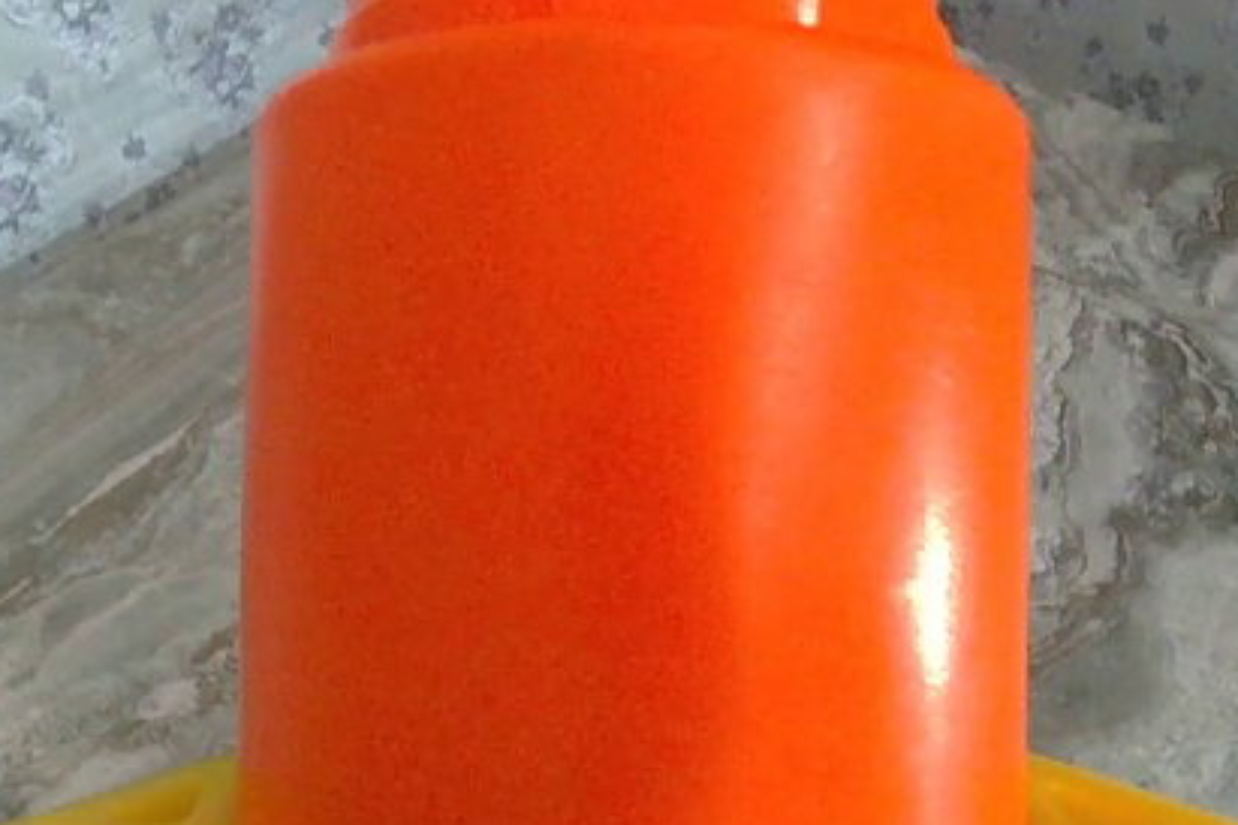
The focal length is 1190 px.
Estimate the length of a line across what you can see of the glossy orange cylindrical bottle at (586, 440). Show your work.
Actual size ≈ 4.5 cm
Edge pixels: (251, 428), (1022, 456)
Apparent size = sqrt((1022 - 251)^2 + (456 - 428)^2) = 772 px
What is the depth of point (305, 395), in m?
0.064
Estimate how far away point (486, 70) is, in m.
0.059
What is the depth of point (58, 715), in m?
0.347
